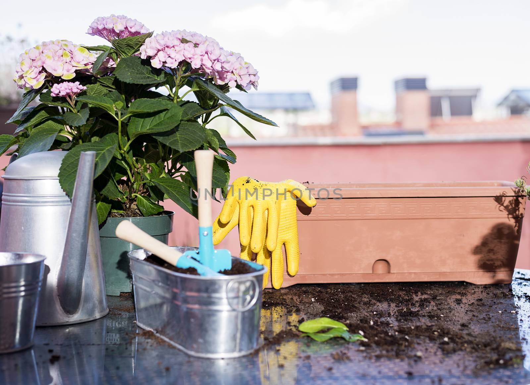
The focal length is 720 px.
**Where along the depth axis is the blue garden trowel at <205, 221>, counting from the camera?
Options: 101.6 cm | 185.6 cm**
101.6 cm

**Given the green plastic flower pot and pixel <52, 329>, return the one closer to the camera.
Options: pixel <52, 329> | the green plastic flower pot**
pixel <52, 329>

**i need the depth for the terracotta planter box
Options: 132.2 cm | 68.8 cm | 487.6 cm | 253.9 cm**
132.2 cm

**How much farther away does pixel <182, 134> sit than the small metal bucket at <199, 308>?
Options: 21.9 cm | 75.1 cm | 40.6 cm**
21.9 cm

**Report the depth value at the yellow gardening glove at <265, 222>.
Options: 47.5 cm | 29.5 cm | 122.8 cm | 76.4 cm**
122.8 cm

